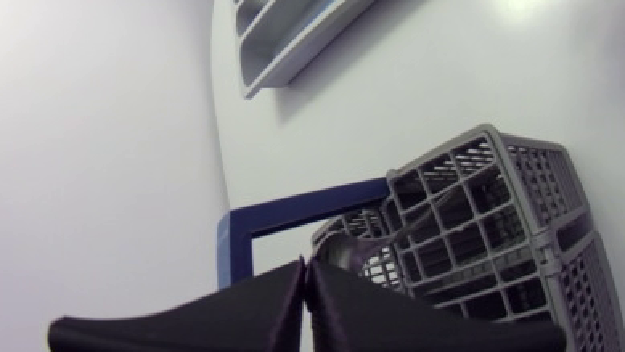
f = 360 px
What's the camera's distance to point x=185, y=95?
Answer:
728 mm.
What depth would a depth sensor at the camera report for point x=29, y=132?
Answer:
520 mm.
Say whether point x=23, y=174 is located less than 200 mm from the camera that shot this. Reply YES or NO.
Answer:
NO.
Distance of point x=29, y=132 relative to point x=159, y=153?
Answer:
267 mm.
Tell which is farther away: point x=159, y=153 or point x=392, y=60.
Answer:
Point x=159, y=153.
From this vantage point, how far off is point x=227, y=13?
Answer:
681 mm.
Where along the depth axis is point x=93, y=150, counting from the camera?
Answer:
585 mm.
